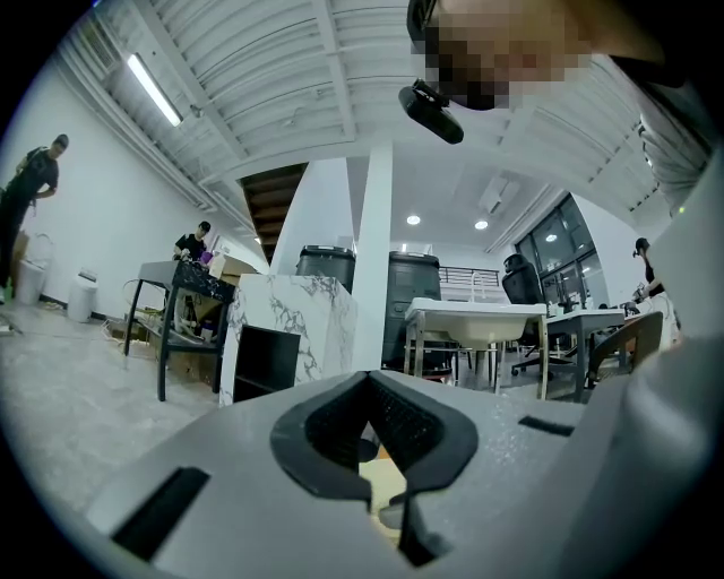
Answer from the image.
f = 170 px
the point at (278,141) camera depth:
1.79 m.
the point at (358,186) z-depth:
4.07 m.
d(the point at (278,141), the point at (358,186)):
2.58 m.
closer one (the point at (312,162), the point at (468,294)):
The point at (312,162).
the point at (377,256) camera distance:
1.09 m.
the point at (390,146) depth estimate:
1.47 m.
